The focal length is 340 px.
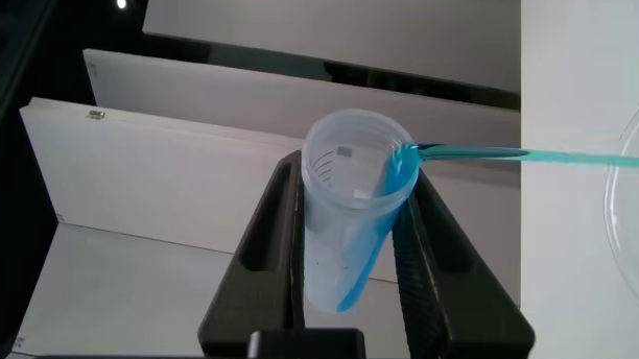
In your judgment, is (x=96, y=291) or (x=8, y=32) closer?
(x=96, y=291)

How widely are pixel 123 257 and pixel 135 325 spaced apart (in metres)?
0.220

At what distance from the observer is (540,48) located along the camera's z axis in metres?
0.346

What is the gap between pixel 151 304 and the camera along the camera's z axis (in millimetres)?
1065

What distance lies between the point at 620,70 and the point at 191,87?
1094 mm

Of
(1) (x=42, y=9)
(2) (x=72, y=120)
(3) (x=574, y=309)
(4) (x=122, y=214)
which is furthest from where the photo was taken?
(1) (x=42, y=9)

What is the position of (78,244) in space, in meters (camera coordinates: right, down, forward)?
(-0.812, 0.220, 1.112)

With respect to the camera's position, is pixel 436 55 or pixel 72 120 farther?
pixel 436 55

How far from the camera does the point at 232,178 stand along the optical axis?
958 mm

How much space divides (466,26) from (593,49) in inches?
54.64

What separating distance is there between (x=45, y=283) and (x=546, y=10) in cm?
144.6

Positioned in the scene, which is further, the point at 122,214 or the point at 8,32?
the point at 8,32

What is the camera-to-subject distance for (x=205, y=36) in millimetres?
1455

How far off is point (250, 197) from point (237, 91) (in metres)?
0.366

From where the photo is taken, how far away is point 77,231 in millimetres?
1123

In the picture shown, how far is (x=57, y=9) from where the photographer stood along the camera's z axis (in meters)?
2.066

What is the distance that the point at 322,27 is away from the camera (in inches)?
57.30

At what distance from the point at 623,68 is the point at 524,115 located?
0.112m

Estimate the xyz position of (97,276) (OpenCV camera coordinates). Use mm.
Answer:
(-730, 317, 1087)

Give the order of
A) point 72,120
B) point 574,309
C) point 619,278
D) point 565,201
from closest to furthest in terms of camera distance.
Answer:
1. point 619,278
2. point 574,309
3. point 565,201
4. point 72,120

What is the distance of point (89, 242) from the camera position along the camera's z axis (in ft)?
3.655

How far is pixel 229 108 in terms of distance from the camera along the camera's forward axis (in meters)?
1.122

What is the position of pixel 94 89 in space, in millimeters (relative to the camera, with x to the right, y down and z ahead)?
(-771, -310, 1128)
